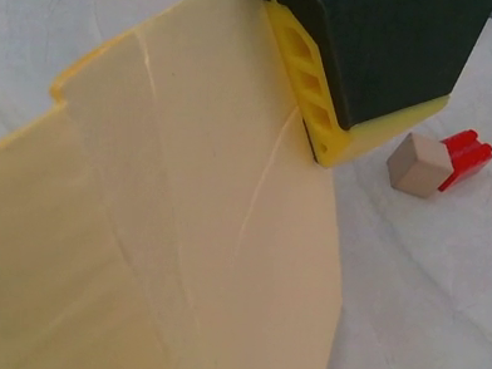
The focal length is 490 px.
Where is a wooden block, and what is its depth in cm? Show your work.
Pixel: (418, 165)
Opposite edges: (398, 188), (440, 143)
Span in pixels = √((440 − 398)² + (188 − 143)²) = 62 px
Actual span ≈ 4.3 cm
Distance from the camera = focal length × actual span / span in pixels = 490 × 4.3 / 62 = 34.0 cm
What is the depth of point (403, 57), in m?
0.119
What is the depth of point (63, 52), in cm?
31.9
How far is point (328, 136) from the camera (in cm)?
13.6
